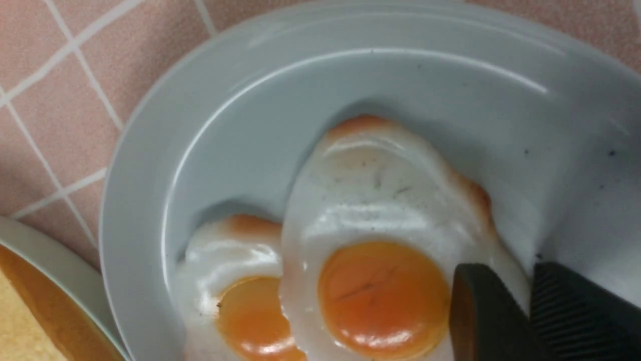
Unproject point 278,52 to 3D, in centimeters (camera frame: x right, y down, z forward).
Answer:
(-1.3, -3.3, 11.2)

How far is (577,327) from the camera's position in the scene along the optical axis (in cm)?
8.9

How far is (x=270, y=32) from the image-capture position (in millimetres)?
107

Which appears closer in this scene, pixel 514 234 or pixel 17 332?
pixel 514 234

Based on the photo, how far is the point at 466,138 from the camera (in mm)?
110

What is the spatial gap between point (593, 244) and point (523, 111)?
0.04m

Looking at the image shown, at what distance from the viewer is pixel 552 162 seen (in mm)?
106

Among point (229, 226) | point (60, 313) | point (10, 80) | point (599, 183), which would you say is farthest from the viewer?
point (60, 313)

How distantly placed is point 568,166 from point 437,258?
1.48 inches

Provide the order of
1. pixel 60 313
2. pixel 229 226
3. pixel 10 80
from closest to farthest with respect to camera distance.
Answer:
pixel 229 226
pixel 10 80
pixel 60 313

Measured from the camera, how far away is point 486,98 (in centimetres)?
10.5

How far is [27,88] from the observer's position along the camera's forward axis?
0.16 m

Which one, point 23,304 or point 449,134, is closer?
point 449,134

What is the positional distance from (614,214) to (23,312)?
0.20 m

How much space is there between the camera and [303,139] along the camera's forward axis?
0.12 meters

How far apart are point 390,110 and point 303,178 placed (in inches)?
1.19

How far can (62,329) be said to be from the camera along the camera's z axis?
0.18m

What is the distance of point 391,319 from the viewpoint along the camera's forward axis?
0.393 ft

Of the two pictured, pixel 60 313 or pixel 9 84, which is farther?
pixel 60 313

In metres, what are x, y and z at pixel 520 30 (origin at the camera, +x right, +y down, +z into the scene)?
(0.038, -0.032, 0.092)

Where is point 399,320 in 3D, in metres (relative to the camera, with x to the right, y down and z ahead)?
(0.018, 0.035, 0.119)

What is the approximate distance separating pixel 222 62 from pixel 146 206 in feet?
0.19

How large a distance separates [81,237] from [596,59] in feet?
0.59
